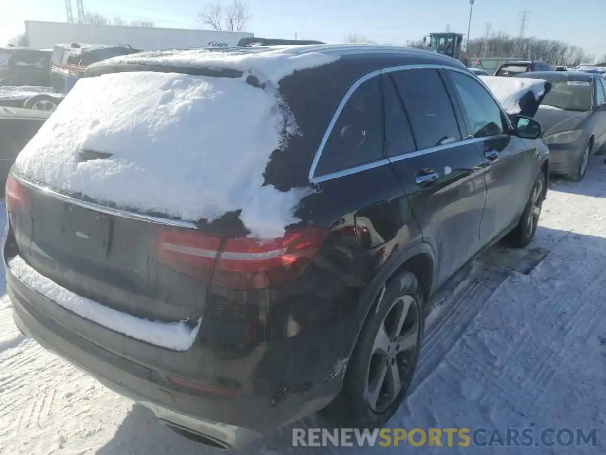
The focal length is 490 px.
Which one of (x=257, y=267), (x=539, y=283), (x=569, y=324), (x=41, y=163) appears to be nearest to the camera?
(x=257, y=267)

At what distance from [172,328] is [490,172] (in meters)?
2.62

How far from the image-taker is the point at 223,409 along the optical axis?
5.85ft

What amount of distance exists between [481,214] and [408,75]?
1234mm

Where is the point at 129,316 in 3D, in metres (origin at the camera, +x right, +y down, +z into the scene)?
(-0.67, 0.34, 1.90)

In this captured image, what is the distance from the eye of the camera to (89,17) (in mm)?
76111

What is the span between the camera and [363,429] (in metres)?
2.50

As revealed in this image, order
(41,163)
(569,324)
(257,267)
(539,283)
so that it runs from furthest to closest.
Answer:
(539,283)
(569,324)
(41,163)
(257,267)

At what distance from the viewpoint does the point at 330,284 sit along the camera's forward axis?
191 centimetres

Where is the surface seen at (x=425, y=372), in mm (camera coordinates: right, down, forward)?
(756, 896, 3049)

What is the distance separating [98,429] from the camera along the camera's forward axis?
2.52m

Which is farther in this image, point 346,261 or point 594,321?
point 594,321

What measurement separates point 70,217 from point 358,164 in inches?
48.9

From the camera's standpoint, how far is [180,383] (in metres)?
1.80

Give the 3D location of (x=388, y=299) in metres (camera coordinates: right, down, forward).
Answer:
(0.40, 0.34, 2.33)

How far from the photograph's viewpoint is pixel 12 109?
20.9 feet

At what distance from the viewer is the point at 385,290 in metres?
2.31

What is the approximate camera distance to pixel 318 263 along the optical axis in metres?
1.86

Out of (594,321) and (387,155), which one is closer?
(387,155)

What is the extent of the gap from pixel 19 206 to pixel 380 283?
67.4 inches

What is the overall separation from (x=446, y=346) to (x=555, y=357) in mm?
688

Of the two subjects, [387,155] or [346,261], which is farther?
[387,155]

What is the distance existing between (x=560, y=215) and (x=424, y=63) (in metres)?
4.16
